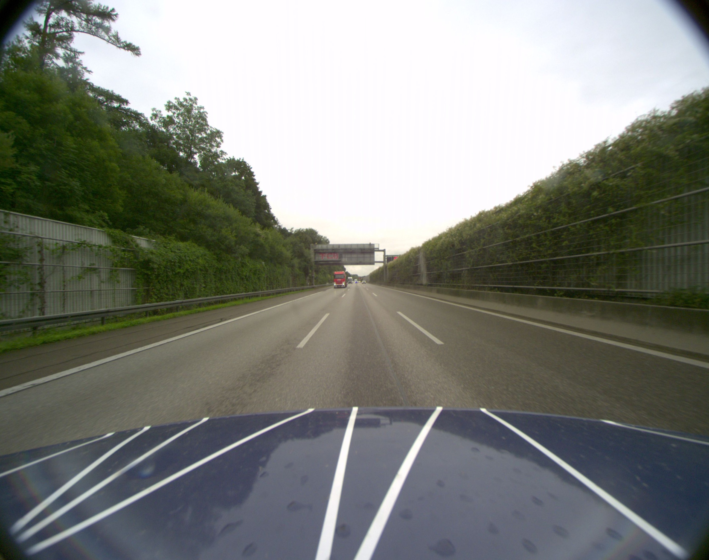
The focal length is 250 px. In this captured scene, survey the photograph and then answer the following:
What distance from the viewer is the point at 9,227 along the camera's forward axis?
853 centimetres

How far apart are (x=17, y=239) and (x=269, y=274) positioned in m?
23.7

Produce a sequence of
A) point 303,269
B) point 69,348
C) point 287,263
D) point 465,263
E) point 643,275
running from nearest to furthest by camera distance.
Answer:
point 643,275 → point 69,348 → point 465,263 → point 287,263 → point 303,269

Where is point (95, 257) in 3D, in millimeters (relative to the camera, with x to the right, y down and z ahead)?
(-11840, -1132, 11300)

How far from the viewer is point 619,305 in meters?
6.60

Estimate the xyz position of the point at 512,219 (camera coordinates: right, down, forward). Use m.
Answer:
(6.52, -2.62, 10.39)

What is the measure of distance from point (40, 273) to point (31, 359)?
541 cm

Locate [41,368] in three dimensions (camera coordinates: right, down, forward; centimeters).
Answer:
(-679, 184, 538)

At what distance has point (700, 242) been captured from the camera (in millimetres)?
5079

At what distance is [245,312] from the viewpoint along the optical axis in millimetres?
14451

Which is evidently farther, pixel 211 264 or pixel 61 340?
pixel 211 264

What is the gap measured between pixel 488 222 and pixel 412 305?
6.05 metres

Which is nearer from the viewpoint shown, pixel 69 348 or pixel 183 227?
pixel 69 348

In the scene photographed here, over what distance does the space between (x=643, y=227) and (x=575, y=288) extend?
2.52 meters

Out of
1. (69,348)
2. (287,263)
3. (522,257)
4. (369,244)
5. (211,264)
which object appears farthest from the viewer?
(369,244)

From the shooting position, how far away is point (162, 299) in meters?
14.5

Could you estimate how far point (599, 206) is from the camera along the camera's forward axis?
7046 mm

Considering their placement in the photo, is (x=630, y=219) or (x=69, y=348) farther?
(x=69, y=348)

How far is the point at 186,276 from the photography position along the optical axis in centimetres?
1654

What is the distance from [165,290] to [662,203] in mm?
20361

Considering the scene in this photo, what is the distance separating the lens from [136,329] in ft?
32.4

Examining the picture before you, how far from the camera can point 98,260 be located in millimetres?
11426

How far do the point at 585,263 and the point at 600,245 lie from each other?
0.68 meters
